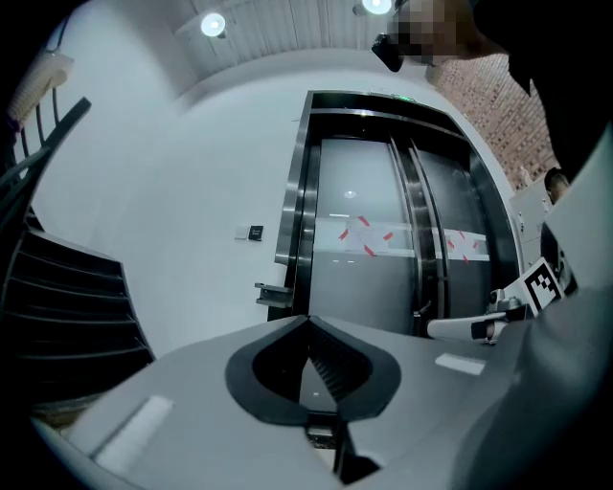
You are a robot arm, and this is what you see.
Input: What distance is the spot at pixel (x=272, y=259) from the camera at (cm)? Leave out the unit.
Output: 77.9
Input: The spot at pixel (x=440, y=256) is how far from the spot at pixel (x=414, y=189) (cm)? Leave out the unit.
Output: 57.1
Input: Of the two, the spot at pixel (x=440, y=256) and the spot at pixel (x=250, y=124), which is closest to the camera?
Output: spot at pixel (x=440, y=256)
